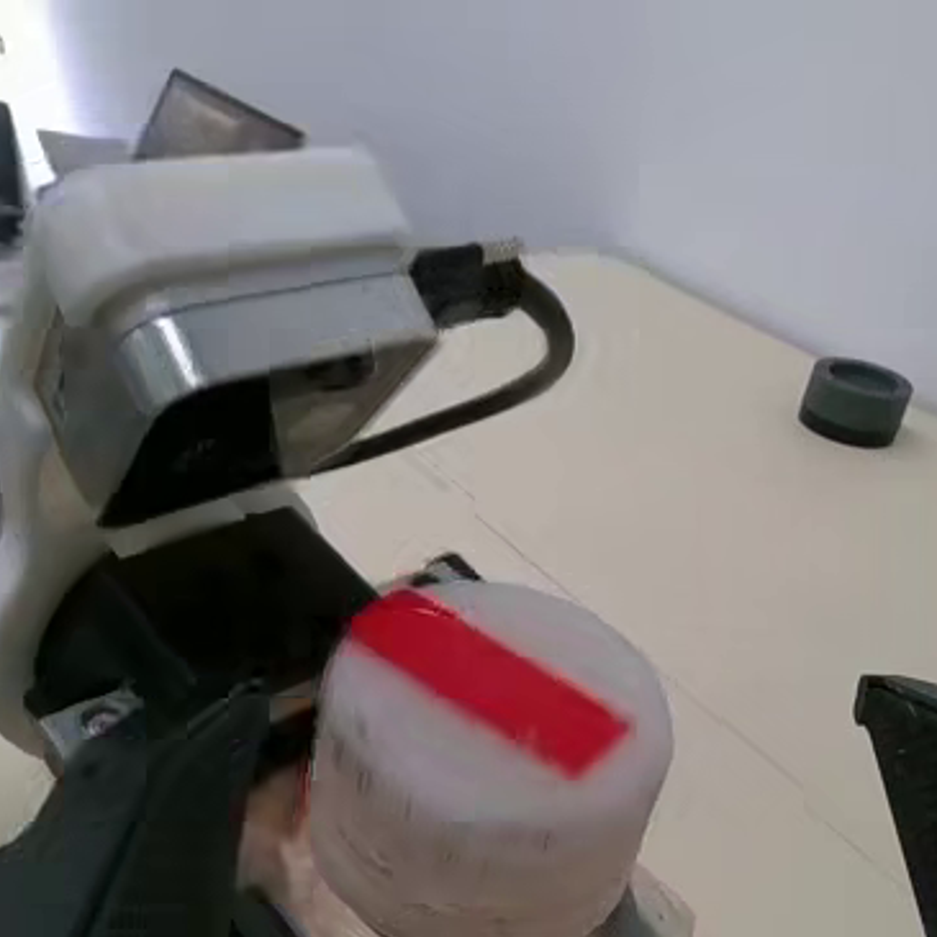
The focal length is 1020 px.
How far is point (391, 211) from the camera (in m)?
0.118
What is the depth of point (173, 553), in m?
0.154
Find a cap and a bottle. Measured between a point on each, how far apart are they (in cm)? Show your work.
Cap: at (494, 738), depth ~ 9.9 cm
Bottle: at (465, 884), depth ~ 9.9 cm
Gap in the image plane ~ 1.5 cm
Depth gap = 9.9 - 9.9 = 0.0 cm
Straight-line distance = sqrt(gap in the image plane**2 + depth gap**2) = sqrt(1.5**2 + 0.0**2) = 1.5 cm
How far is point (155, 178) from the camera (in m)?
0.105
